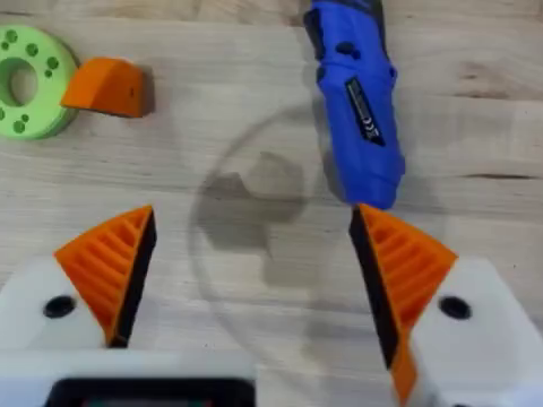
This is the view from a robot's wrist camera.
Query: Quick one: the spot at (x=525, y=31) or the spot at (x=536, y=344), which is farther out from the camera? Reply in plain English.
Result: Between the spot at (x=536, y=344) and the spot at (x=525, y=31), the more distant from the lens is the spot at (x=525, y=31).
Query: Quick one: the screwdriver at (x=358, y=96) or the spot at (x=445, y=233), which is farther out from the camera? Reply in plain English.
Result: Between the spot at (x=445, y=233) and the screwdriver at (x=358, y=96), the more distant from the lens is the spot at (x=445, y=233).
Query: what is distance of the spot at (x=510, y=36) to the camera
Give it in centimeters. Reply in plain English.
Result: In this image, the depth of the spot at (x=510, y=36) is roughly 31.6 centimeters.
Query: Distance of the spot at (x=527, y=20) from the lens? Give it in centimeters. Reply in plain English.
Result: Looking through the camera, the spot at (x=527, y=20) is about 31.4 centimeters away.
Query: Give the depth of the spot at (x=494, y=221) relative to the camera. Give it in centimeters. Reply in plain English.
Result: The camera sees the spot at (x=494, y=221) at a depth of 33.5 centimeters.
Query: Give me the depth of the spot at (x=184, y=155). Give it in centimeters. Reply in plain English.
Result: The depth of the spot at (x=184, y=155) is 33.4 centimeters.
